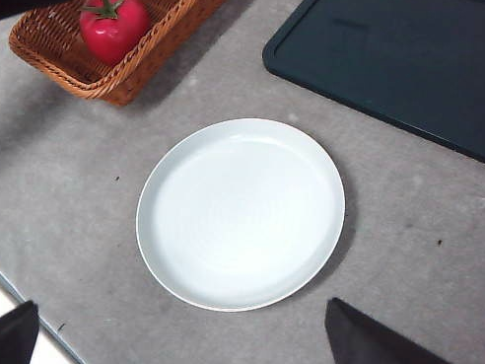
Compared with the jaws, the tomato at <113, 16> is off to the left.
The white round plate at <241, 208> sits 28.7 cm from the gripper's fingertips.
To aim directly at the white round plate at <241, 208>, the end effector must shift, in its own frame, down.
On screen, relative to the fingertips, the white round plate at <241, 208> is higher.
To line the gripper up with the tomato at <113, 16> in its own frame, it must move 8.9 cm up.
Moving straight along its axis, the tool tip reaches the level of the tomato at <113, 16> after 40.1 cm.
